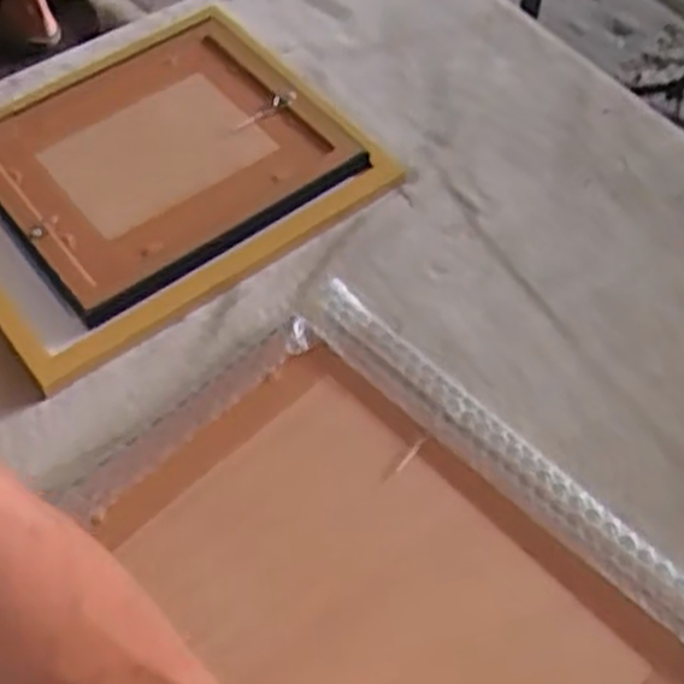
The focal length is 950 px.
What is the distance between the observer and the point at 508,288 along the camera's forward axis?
0.71 m

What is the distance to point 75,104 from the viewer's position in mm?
790

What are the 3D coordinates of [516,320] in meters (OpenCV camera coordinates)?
(0.124, -0.016, 0.693)

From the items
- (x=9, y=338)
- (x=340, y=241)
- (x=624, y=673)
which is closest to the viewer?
(x=624, y=673)

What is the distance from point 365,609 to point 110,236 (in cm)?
33.7

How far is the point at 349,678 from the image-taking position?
0.54m

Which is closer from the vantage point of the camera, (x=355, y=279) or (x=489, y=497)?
(x=489, y=497)

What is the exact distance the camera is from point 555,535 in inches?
22.80

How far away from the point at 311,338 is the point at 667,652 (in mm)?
281

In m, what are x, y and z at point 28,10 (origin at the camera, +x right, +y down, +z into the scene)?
(-0.692, -0.733, 2.011)

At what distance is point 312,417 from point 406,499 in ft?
0.26

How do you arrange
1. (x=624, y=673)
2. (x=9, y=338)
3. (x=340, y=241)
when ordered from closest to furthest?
(x=624, y=673), (x=9, y=338), (x=340, y=241)

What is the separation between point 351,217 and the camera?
0.74 meters

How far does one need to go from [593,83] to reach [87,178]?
43.5 cm

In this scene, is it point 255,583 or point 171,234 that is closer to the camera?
point 255,583

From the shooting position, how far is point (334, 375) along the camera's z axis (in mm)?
636

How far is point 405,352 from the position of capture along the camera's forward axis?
2.131 ft

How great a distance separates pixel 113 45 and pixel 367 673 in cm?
58.2

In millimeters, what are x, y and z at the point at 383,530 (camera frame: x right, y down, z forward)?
(25, 114, 587)

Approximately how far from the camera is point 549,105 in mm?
806

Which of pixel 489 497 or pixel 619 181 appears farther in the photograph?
pixel 619 181

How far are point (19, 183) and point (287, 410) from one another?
30.1 cm

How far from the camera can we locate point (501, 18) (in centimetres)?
86.7
